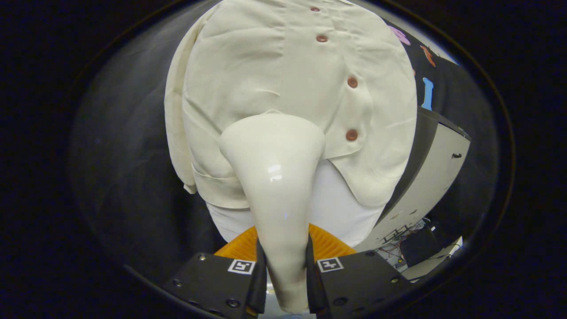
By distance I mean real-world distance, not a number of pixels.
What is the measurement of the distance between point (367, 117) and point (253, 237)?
19.4 cm

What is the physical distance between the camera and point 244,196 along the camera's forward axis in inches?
7.84

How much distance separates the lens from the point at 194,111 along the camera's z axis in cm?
14.4

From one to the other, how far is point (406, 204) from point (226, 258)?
17.26 inches

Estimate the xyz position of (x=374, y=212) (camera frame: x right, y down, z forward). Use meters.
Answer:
(0.167, 0.103, 0.228)

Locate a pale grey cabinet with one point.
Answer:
(436, 177)

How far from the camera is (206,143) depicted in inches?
6.33

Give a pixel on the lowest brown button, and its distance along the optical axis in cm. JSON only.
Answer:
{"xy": [351, 135], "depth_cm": 16.2}

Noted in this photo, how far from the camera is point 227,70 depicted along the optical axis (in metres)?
0.126

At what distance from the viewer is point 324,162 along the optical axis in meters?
0.182

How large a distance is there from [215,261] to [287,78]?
19.9 centimetres

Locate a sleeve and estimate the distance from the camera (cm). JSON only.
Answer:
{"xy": [175, 119], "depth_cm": 16.4}

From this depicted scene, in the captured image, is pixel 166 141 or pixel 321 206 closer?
pixel 321 206

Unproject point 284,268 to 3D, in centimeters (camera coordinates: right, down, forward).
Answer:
(-0.2, 9.6, 8.8)

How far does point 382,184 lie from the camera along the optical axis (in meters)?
0.199

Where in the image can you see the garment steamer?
[277, 177]

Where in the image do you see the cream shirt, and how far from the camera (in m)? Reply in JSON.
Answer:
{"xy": [283, 79], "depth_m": 0.136}

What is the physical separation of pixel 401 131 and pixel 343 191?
0.145 metres

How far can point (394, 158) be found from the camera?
7.37 inches

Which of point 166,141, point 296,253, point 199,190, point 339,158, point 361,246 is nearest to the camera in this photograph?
point 296,253

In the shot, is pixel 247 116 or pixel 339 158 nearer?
pixel 247 116

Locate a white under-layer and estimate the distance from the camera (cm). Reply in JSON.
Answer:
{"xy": [336, 208], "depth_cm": 22.0}

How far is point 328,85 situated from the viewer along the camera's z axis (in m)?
0.137
